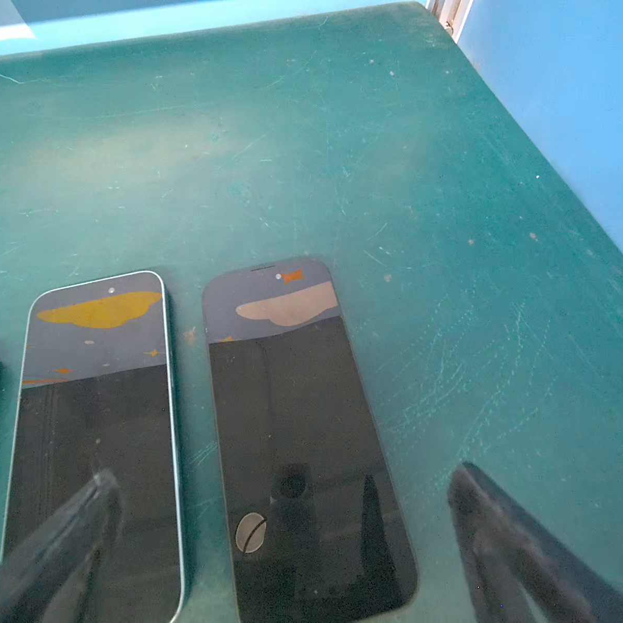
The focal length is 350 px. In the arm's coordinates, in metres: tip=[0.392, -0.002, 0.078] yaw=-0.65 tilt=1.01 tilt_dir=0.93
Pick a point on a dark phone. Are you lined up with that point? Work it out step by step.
Dark phone: at (296, 421)
Going straight down, the gripper lands at: (277, 495)
Offset right in the image ≈ 0.009 m
Offset up in the image ≈ 0.027 m
Image right, in the arm's axes = (cos(yaw), sin(yaw)) = (cos(-0.65), sin(-0.65)) = (0.796, -0.605)
Image up, in the arm's axes = (-sin(yaw), cos(yaw)) = (0.605, 0.796)
Move = offset right * image right + offset up * image up = 0.009 * (0.796, -0.605) + 0.027 * (0.605, 0.796) = (0.023, 0.016) m
Target = tip + move = (0.392, -0.002) + (0.023, 0.016) = (0.415, 0.014) m
Distance to move = sqrt(0.023^2 + 0.016^2) = 0.028 m
Lined up (within 0.02 m)? 0.028 >= 0.02, so no
